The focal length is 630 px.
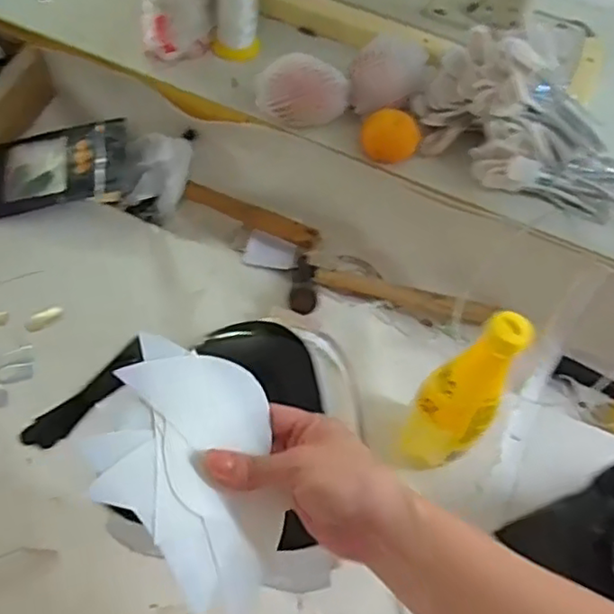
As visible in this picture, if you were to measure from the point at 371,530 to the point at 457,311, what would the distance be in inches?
15.11

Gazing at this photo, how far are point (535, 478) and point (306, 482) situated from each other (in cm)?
34.7

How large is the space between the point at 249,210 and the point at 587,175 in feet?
1.228

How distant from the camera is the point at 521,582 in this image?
327mm

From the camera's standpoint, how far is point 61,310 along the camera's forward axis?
2.175ft

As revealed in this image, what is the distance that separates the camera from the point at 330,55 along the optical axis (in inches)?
30.95

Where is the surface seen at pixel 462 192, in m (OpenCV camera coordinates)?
(0.173, -0.128, 0.711)

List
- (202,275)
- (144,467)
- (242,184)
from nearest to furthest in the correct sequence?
(144,467), (202,275), (242,184)

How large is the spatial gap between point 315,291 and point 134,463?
36.3 centimetres

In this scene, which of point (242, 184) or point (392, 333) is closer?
point (392, 333)

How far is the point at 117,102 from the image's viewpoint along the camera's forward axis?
811 mm

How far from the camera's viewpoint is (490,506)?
59.7cm

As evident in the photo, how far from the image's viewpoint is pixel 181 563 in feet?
1.214

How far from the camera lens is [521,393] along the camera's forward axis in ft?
2.221

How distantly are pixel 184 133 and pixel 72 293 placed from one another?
0.854 feet

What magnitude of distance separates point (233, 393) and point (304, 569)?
0.206 metres

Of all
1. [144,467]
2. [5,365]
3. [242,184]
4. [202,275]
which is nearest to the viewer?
[144,467]

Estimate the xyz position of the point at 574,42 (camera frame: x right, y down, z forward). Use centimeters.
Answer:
(37.5, -37.1, 90.2)

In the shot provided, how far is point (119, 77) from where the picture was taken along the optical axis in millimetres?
788

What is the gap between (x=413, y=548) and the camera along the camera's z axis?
35.1cm

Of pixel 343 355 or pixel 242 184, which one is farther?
pixel 242 184

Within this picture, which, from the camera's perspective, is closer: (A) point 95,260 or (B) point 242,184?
(A) point 95,260

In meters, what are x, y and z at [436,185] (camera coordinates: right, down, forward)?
(0.145, -0.137, 0.713)
